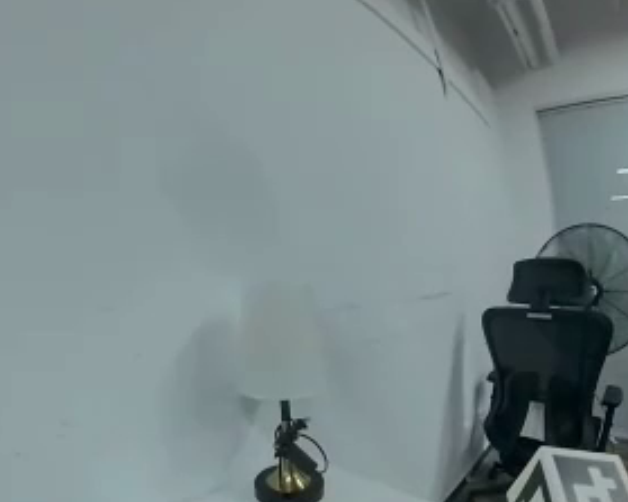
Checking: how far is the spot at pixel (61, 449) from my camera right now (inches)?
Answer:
13.2 in.
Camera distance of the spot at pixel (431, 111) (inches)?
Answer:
60.2 in.
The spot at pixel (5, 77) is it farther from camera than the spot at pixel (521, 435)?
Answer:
No.
